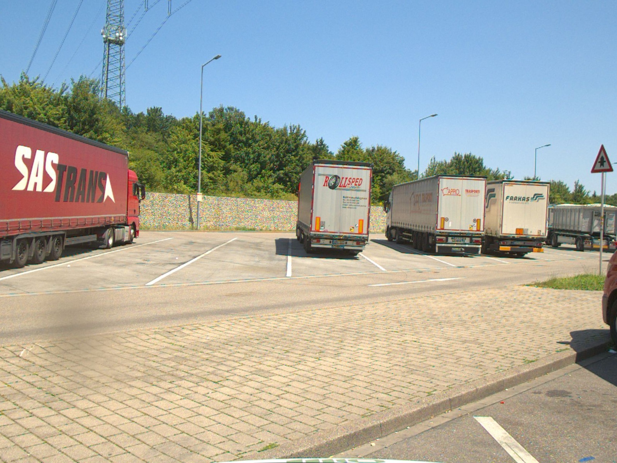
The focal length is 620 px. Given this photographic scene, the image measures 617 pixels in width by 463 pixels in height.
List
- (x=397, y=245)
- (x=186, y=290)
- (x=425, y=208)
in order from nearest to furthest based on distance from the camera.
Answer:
(x=186, y=290)
(x=425, y=208)
(x=397, y=245)

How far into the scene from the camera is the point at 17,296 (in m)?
12.8

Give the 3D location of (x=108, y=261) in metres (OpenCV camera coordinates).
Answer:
(-6.75, 0.94, 20.89)

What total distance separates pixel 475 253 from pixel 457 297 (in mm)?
23761

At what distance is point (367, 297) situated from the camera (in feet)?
43.3

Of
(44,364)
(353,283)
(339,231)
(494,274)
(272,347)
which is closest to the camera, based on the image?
(44,364)

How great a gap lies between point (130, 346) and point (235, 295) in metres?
6.37

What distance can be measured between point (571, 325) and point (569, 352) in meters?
2.12

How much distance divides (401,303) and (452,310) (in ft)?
3.36

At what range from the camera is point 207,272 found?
62.3 ft

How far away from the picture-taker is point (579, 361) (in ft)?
24.3

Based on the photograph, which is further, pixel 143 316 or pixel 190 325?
pixel 143 316

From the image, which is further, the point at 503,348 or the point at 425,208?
the point at 425,208

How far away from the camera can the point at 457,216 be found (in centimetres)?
3217

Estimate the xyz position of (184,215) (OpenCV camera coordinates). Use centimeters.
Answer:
(-948, -120, 4762)

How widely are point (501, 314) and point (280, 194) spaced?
157 feet

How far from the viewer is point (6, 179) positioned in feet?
53.2

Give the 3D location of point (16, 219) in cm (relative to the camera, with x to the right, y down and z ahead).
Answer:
(-792, -31, 1683)

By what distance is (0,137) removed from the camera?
15.8 m

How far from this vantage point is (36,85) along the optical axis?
1769 inches

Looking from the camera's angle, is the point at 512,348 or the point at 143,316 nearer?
the point at 512,348

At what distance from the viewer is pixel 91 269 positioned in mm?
18131

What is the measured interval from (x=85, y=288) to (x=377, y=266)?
1227cm
